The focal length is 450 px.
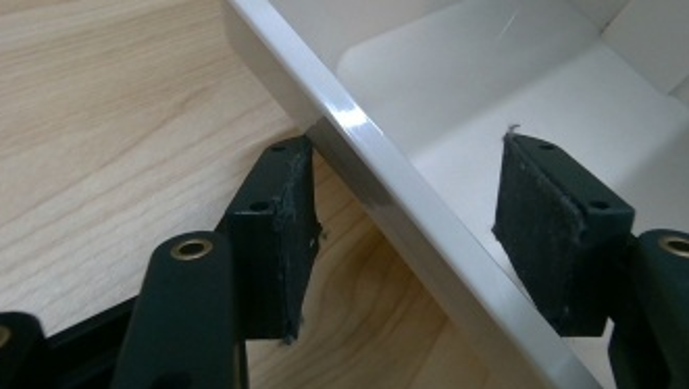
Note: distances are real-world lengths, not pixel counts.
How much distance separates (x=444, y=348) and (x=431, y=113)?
0.265 feet

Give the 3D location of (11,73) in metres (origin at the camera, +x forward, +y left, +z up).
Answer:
(0.142, 0.100, 0.036)

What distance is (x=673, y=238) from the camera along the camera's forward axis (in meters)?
0.068

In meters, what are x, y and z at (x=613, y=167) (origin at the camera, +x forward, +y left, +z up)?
(0.160, -0.100, 0.010)

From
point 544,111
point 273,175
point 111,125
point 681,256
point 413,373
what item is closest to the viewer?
point 681,256

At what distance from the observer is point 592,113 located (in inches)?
6.66

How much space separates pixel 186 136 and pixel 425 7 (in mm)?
104

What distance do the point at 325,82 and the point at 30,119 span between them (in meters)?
0.100

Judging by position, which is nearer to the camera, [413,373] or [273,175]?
[273,175]

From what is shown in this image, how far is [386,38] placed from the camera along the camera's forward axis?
173 mm

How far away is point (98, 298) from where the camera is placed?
115 mm

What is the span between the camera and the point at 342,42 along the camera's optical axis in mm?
164

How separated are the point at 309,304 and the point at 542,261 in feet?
0.205

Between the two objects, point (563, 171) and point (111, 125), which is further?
point (111, 125)

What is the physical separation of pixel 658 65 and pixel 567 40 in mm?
38

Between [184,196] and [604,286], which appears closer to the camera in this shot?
[604,286]

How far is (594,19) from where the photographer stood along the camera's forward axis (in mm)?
189

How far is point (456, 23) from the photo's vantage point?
18.1cm

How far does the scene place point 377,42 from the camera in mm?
172

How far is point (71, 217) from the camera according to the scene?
0.124 meters

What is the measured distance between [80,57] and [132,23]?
0.021 meters

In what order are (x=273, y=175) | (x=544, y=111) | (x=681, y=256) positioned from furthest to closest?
1. (x=544, y=111)
2. (x=273, y=175)
3. (x=681, y=256)

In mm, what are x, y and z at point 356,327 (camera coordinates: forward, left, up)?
(121, -4, -35)
